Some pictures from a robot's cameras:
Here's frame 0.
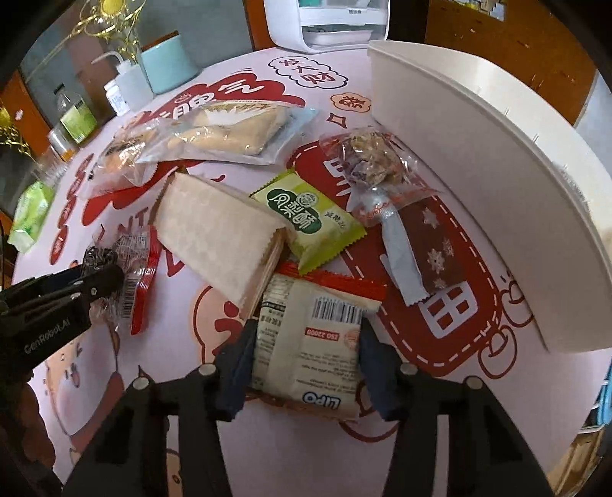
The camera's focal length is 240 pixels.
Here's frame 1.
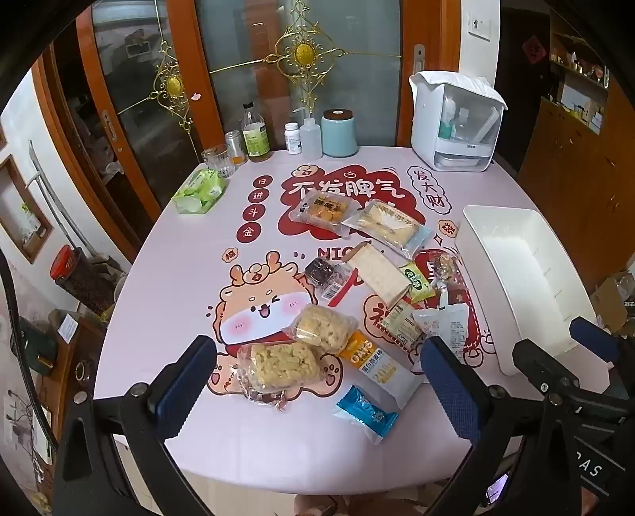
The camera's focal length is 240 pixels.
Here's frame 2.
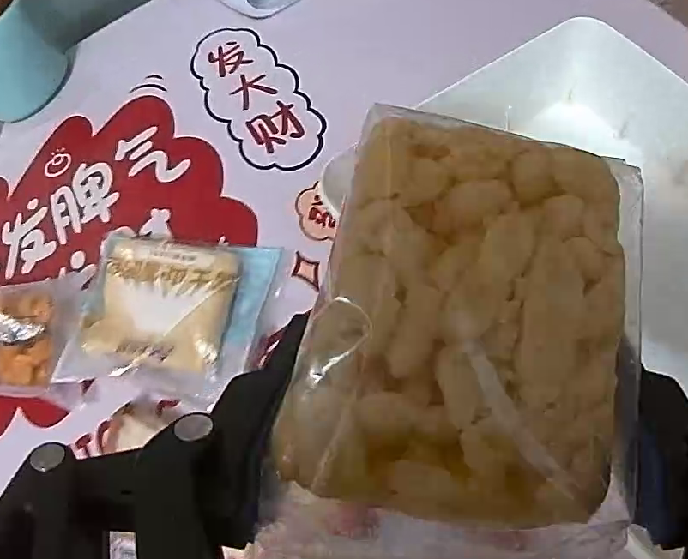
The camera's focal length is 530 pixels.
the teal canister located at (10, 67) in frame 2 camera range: 46.3 cm
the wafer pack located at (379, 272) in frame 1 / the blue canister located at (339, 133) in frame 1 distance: 46.8 cm
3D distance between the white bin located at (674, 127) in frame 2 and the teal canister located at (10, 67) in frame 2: 64.6 cm
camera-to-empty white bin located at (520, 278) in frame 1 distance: 38.8 cm
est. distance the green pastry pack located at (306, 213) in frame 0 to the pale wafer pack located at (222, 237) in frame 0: 5.4 cm
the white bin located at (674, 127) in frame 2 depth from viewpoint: 32.1 cm
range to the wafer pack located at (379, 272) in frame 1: 40.4 cm
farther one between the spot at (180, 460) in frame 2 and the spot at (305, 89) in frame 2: The spot at (305, 89) in frame 2
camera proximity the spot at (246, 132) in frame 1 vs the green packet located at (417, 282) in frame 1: The green packet located at (417, 282) in frame 1
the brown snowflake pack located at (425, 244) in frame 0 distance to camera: 13.4 cm
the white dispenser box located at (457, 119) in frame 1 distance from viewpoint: 51.4 cm
